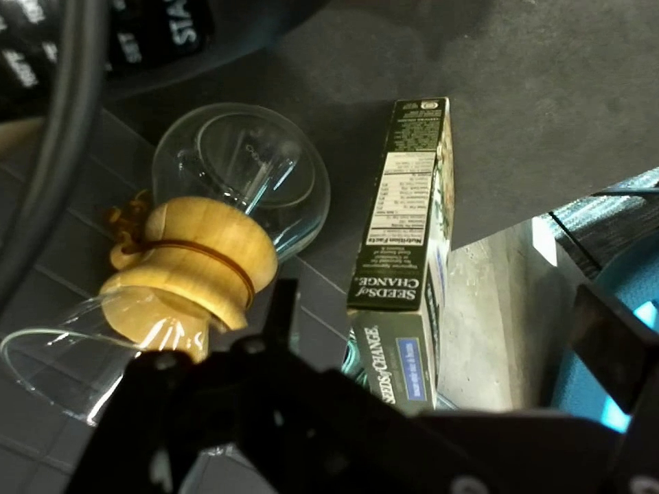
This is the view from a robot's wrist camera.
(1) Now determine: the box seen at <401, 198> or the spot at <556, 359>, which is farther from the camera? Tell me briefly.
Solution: The spot at <556, 359>, by depth.
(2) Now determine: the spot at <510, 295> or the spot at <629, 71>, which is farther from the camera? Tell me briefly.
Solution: The spot at <510, 295>, by depth.
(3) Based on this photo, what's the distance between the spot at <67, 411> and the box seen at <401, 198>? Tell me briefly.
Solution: Around 23.4 cm.
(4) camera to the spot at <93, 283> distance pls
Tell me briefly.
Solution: Estimated at 35.3 cm.
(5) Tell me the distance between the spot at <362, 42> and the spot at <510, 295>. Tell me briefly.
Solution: About 101.5 cm, straight-line.
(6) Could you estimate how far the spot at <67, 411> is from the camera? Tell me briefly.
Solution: The spot at <67, 411> sits about 30.6 cm away.
